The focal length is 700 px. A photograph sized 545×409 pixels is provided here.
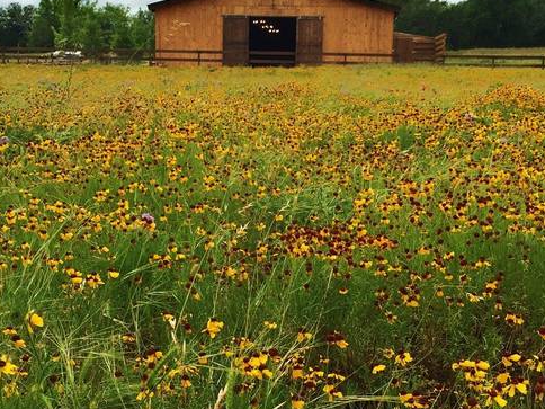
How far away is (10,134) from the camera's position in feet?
27.6

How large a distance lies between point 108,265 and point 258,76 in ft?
63.3

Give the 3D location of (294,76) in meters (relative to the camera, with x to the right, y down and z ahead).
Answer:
(0.70, -4.09, 22.51)

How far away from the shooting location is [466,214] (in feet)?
15.3

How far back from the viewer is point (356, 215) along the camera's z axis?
4.91 metres

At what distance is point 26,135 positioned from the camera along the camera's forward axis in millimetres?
8442

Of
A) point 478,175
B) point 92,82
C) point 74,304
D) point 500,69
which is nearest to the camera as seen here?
point 74,304

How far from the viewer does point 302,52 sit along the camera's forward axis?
33.7 metres

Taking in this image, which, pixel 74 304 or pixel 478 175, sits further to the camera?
pixel 478 175

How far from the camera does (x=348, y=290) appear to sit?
11.9 ft

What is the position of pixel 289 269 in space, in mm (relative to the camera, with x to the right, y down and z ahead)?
(97, 366, 3932)

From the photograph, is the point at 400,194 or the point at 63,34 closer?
the point at 400,194

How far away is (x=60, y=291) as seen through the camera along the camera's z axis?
349 cm

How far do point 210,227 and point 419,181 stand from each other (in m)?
1.90

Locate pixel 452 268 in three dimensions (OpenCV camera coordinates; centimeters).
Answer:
(101, 36, 398)

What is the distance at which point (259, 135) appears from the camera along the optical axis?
829 centimetres

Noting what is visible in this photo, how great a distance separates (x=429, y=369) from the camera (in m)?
3.44

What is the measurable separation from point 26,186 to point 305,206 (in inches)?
92.6

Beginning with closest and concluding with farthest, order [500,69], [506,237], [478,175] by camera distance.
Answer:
1. [506,237]
2. [478,175]
3. [500,69]

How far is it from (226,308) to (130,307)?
52 centimetres

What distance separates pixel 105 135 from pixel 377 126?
364cm

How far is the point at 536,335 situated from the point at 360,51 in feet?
105

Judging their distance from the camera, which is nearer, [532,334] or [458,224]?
[532,334]
